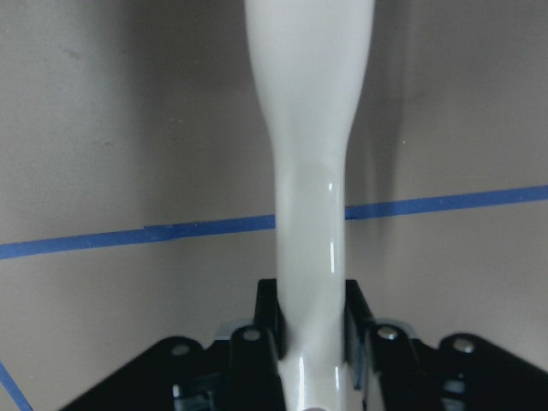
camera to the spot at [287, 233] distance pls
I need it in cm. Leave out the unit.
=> 13.7
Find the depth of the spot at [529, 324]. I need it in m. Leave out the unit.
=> 0.284
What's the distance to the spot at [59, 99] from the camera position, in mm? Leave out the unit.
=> 196
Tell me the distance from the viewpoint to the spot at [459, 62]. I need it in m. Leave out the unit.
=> 0.193
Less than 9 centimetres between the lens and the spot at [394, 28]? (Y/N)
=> N
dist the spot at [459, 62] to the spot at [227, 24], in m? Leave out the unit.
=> 0.112
